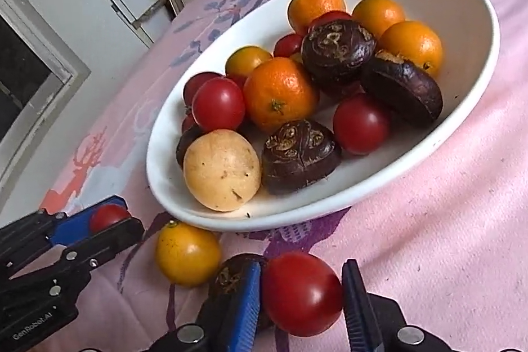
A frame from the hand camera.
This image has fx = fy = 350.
<question>If a loop walks image rows from top to bottom, which of the dark fruit seen at <300, 152> or the red tomato seen at <300, 290> does it hit first?</question>
<answer>The dark fruit</answer>
<question>Assuming they are the same real size, which would fill more of this camera's frame, the red tomato seen at <300, 290> or the dark fruit seen at <300, 152>?</question>
<answer>The red tomato</answer>
